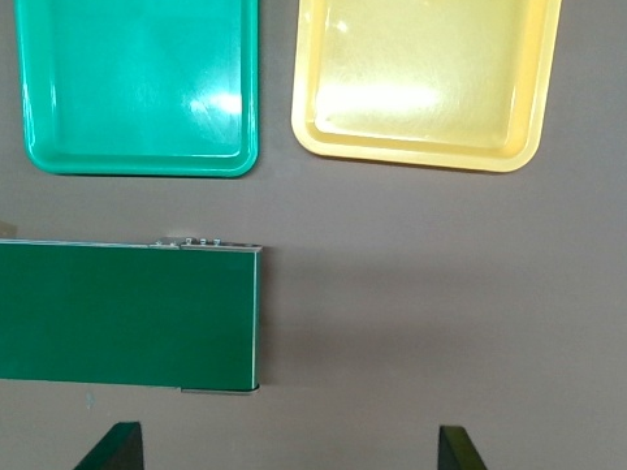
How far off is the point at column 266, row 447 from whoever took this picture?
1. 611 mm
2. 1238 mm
1.
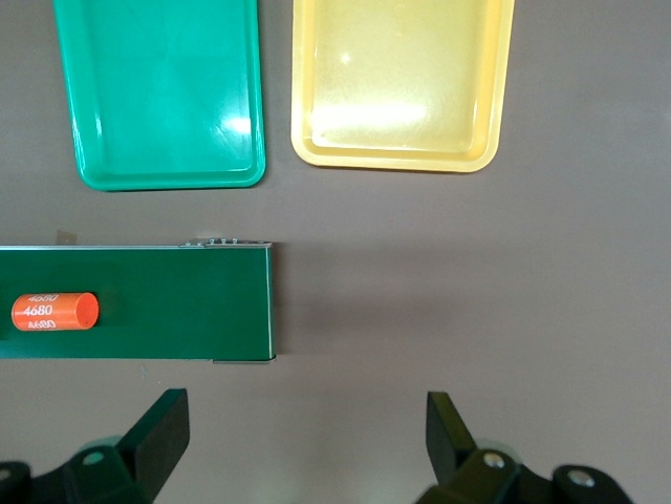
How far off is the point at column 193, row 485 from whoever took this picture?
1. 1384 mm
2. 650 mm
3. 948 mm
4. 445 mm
2.
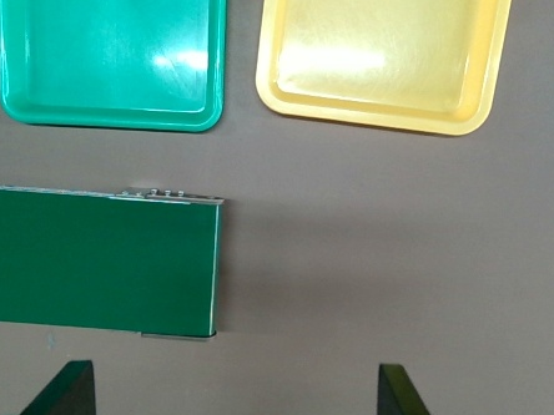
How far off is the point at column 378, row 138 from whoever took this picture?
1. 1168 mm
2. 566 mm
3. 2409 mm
2.
